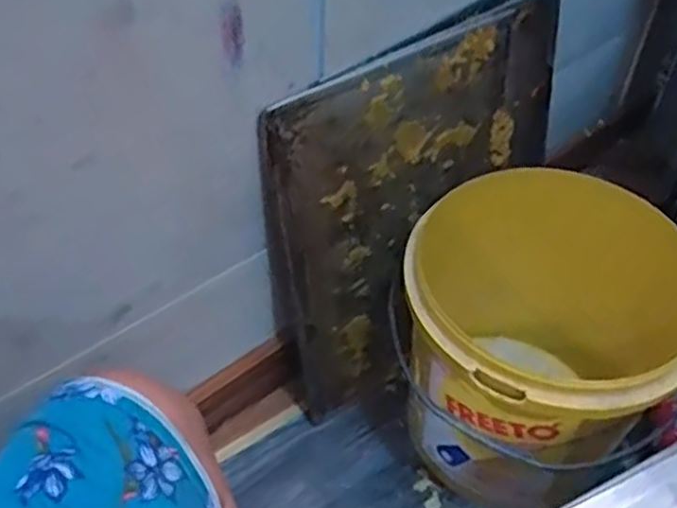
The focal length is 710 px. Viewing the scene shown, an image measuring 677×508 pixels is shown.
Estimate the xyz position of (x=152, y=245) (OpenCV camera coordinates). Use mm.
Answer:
(-170, -8, 646)

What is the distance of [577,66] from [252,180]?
582mm

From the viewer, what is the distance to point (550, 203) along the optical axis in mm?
789

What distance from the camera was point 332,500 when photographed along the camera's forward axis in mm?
849

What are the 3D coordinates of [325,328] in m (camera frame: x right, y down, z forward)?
(-0.015, 0.084, 0.803)

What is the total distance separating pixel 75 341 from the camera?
2.129ft

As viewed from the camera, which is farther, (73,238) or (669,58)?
(669,58)

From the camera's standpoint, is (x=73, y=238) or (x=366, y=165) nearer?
(x=73, y=238)

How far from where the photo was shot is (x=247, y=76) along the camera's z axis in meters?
0.59

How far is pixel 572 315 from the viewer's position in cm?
87.6

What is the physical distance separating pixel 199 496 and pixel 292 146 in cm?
32.9

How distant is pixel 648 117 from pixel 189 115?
3.077 ft

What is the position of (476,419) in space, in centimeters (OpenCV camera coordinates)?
(13.5, 16.3, 71.1)

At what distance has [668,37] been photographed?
3.838 ft

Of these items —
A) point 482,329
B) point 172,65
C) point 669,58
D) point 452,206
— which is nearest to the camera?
point 172,65

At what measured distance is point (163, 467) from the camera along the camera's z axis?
17.85 inches

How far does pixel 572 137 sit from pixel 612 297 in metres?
0.38

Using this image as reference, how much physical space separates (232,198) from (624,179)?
87.3cm

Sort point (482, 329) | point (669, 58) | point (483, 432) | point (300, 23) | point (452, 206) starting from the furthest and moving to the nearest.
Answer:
point (669, 58) > point (482, 329) > point (452, 206) > point (483, 432) > point (300, 23)

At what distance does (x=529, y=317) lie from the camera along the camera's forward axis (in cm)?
89.5

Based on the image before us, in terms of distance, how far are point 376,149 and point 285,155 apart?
0.357 ft

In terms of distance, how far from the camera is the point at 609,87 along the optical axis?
3.738ft

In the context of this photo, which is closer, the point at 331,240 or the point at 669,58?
the point at 331,240
